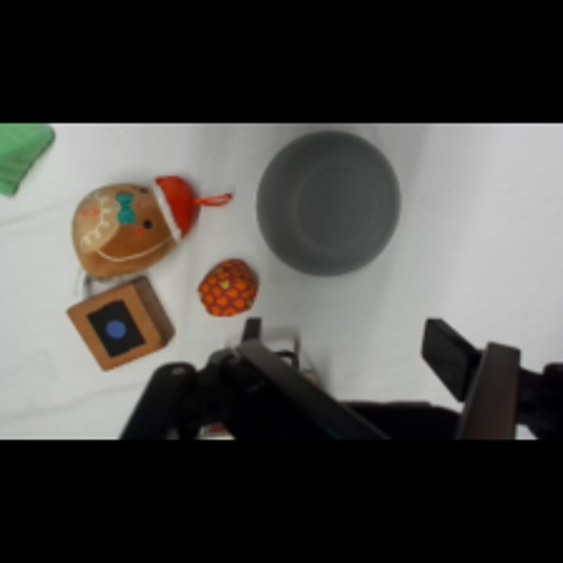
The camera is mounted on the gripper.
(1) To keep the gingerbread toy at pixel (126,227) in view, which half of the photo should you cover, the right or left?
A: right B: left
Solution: A
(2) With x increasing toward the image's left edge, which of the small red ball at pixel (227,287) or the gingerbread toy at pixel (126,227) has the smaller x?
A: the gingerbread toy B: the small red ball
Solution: B
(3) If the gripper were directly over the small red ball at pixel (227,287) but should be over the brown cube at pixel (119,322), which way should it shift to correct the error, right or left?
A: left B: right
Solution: A
